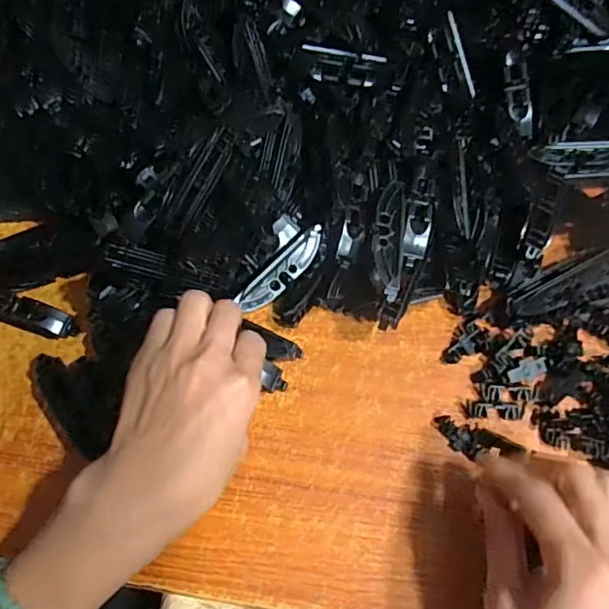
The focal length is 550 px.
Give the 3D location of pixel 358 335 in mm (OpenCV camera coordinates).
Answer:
(36, 21, 373)

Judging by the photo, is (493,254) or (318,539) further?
(493,254)

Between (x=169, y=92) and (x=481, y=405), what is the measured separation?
11.88 inches

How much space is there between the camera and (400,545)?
0.318m

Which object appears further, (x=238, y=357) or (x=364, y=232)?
(x=364, y=232)

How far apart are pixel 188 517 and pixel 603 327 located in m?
0.284

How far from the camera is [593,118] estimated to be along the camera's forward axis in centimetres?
42.2

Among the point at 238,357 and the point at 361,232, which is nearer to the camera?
the point at 238,357

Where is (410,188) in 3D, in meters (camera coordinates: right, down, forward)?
(0.068, -0.074, 0.353)

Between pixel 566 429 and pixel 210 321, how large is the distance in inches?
8.80

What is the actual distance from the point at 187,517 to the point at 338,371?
13.8 centimetres

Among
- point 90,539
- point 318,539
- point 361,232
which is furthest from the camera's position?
point 361,232

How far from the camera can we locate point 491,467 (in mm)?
283

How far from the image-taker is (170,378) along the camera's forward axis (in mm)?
273

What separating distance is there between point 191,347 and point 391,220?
14.8 centimetres

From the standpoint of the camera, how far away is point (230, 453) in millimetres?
270

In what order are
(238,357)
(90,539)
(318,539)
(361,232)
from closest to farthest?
(90,539)
(238,357)
(318,539)
(361,232)

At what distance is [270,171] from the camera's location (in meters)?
0.363

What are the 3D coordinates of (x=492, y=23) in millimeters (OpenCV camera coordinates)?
(141, -210, 408)

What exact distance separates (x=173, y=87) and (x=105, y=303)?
16.7 centimetres

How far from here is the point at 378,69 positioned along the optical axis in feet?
1.284

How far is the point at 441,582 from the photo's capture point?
310mm

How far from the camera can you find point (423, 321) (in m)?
0.379
